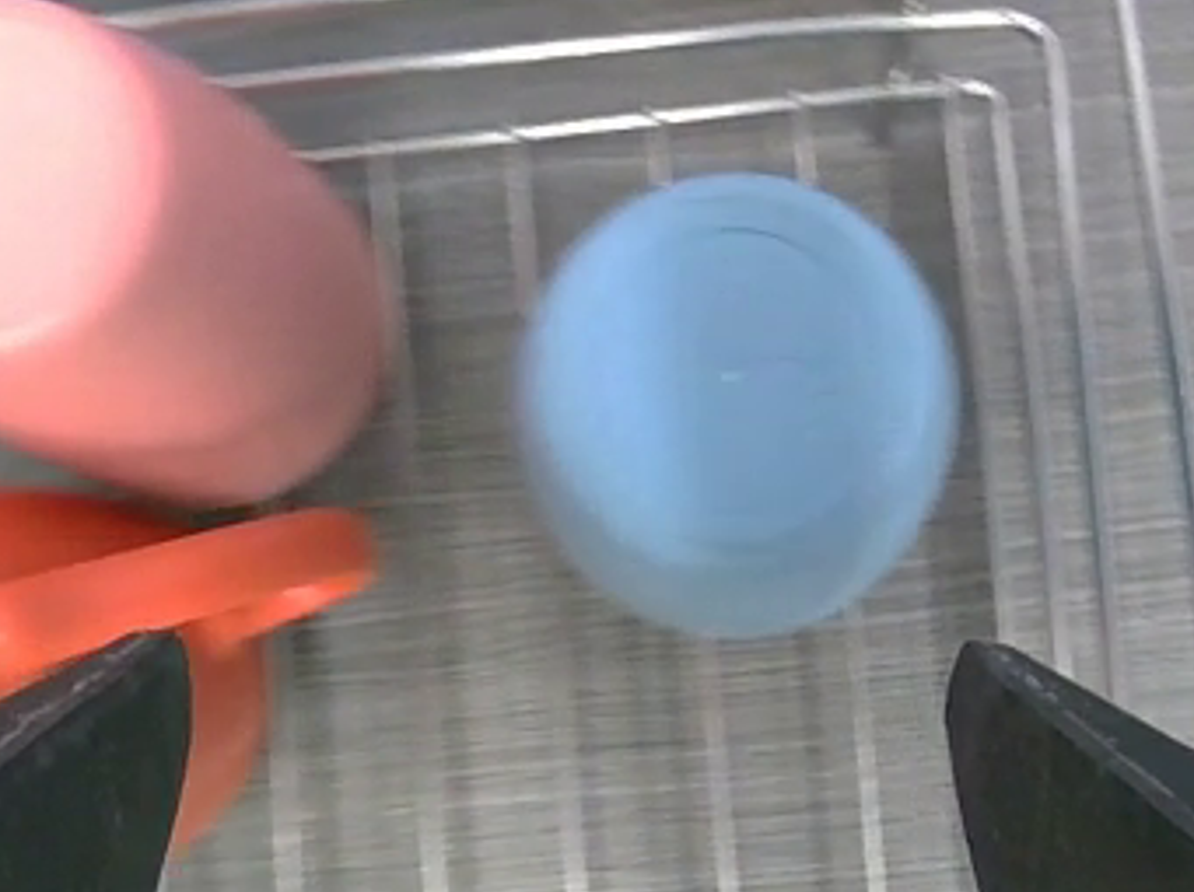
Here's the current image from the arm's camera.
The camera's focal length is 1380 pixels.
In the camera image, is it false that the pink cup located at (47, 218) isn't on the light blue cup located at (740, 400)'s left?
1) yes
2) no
1
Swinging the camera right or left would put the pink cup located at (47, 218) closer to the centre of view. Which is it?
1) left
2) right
1
